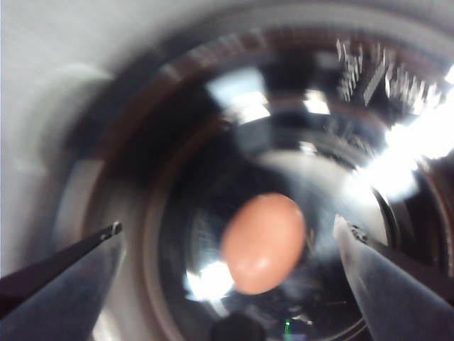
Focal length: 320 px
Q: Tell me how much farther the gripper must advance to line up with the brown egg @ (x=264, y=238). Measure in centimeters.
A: 3 cm.
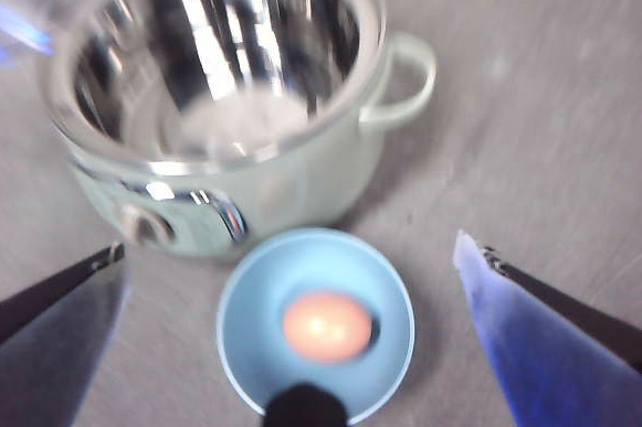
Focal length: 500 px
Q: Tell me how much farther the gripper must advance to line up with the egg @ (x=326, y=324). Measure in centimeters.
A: 15 cm.
